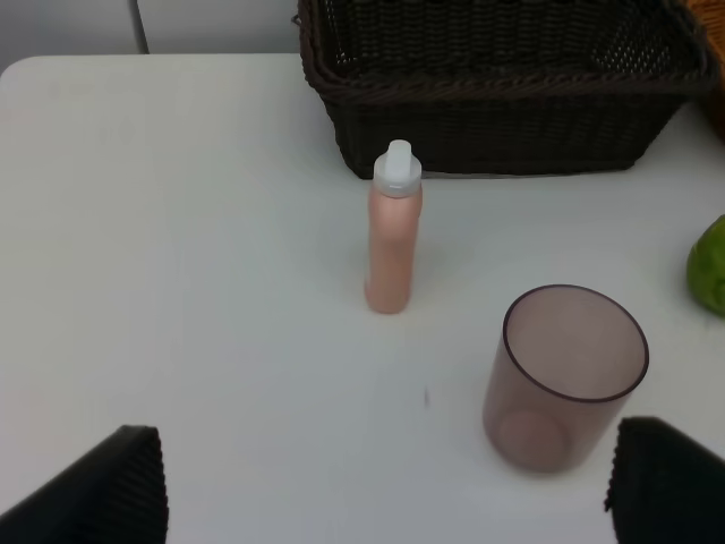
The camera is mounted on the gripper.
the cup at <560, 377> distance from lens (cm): 40.1
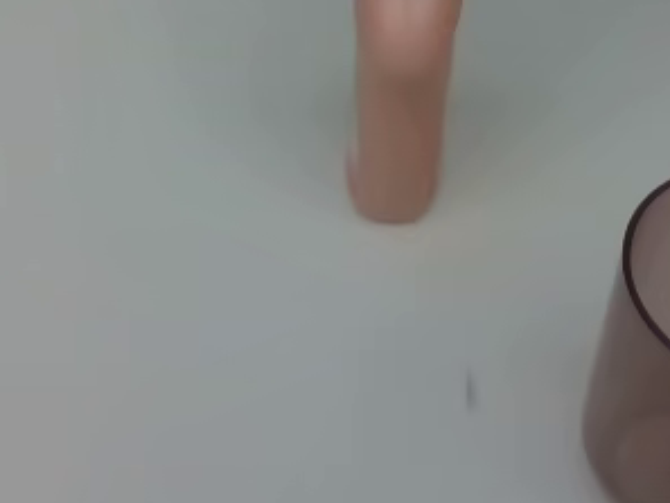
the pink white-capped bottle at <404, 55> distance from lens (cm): 40.6
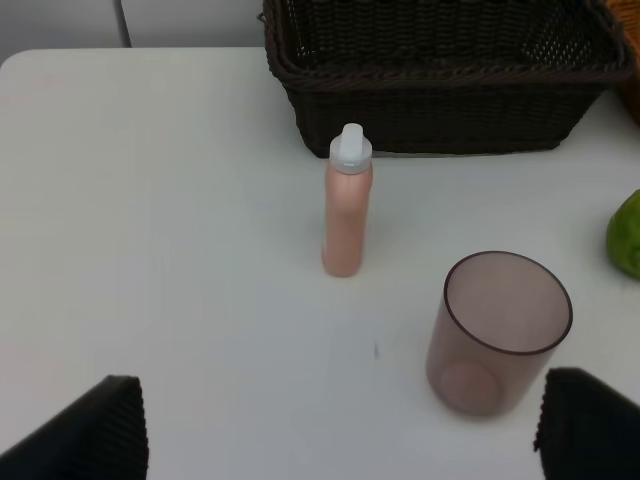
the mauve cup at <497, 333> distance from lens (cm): 40.1
